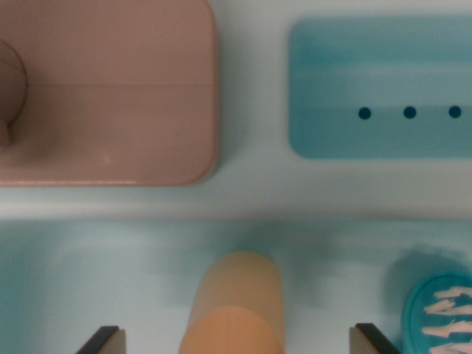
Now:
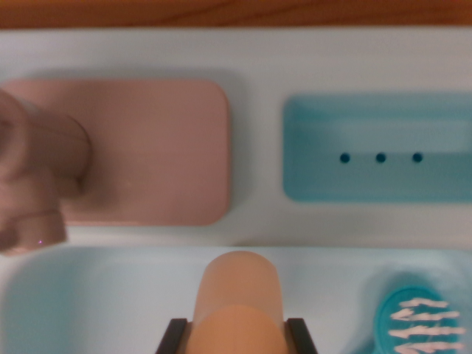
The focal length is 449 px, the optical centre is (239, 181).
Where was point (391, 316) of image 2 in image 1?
[426, 309]
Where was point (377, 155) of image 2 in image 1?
[406, 110]
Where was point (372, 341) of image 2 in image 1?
[400, 340]
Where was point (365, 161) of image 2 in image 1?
[390, 116]
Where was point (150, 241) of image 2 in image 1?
[114, 211]
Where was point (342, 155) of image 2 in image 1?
[361, 110]
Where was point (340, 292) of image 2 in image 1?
[358, 281]
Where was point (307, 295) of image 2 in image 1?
[318, 285]
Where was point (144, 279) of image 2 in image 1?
[118, 267]
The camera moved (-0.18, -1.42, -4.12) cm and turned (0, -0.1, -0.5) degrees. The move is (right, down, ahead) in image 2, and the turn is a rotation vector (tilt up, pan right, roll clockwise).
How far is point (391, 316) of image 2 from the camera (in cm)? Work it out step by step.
In image 1: (426, 309)
Lens distortion: small
Corrected for the turn = (426, 309) rotated by (0, 0.1, 0.5) degrees = (426, 311)
Disparity in x = 426 − 391 = 35 px
Pixels from centre = 426 − 239 = 187 px
Depth = (focal length × move right − pixels from centre × move ahead) ÷ disparity = (449 × (-0.18) − 187 × (-4.12)) ÷ 35 = (-80.82 − (-770.44)) ÷ 35 = 689.62 ÷ 35 = 19.7 cm
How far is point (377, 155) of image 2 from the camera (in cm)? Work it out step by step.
In image 1: (406, 110)
Lens distortion: small
Corrected for the turn = (406, 110) rotated by (0, 0.1, 0.5) degrees = (408, 111)
Disparity in y = 111 − 155 = -44 px
Pixels from centre = 111 − 181 = -70 px
Depth = (focal length × move down − pixels from centre × move ahead) ÷ disparity = (449 × (-1.42) − (-70) × (-4.12)) ÷ (-44) = (-637.58 − 288.4) ÷ (-44) = -925.98 ÷ (-44) = 21.0 cm
